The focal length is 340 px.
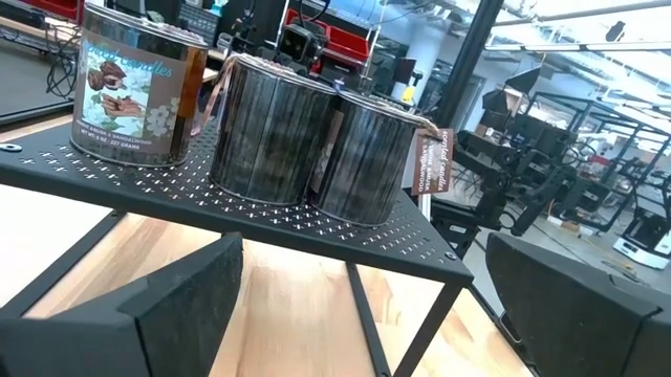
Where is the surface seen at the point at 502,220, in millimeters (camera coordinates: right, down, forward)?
(465, 80, 956)

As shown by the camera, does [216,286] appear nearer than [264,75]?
Yes

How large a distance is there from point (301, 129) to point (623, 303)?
0.680 feet

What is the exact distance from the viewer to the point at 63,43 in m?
1.995

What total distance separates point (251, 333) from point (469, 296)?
34.7 centimetres

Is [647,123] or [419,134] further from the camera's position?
[647,123]

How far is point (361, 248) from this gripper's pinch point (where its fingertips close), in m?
0.131

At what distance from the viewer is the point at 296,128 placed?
0.239m

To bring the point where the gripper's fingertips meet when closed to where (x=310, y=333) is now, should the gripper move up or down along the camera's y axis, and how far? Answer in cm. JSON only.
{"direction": "down", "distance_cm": 12.1}

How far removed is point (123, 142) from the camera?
0.224m

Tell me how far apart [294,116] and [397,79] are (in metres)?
4.674

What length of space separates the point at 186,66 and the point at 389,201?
18.1 centimetres

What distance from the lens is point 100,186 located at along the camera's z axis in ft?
0.655

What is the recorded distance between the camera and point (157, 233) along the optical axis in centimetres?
40.1

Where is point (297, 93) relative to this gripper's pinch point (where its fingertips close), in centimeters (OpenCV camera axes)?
(-3.8, -8.6, 12.1)

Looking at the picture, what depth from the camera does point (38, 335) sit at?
41 millimetres

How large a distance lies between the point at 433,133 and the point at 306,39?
14.94 inches

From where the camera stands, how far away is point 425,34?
4415 mm

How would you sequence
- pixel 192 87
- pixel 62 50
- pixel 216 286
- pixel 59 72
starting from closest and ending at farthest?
pixel 216 286 → pixel 192 87 → pixel 62 50 → pixel 59 72

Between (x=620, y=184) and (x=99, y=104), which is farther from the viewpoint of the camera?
(x=620, y=184)

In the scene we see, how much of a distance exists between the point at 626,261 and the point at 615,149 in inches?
53.64

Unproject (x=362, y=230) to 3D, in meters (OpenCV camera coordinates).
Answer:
(0.019, 0.030, 0.268)

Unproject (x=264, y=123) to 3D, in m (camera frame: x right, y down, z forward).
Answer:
(-0.050, -0.047, 0.232)

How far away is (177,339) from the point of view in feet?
0.230

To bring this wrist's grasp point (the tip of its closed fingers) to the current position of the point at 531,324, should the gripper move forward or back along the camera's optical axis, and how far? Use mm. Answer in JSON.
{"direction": "back", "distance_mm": 23}

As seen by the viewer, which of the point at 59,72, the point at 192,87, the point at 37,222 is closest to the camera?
the point at 192,87

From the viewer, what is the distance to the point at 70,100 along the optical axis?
0.716 m
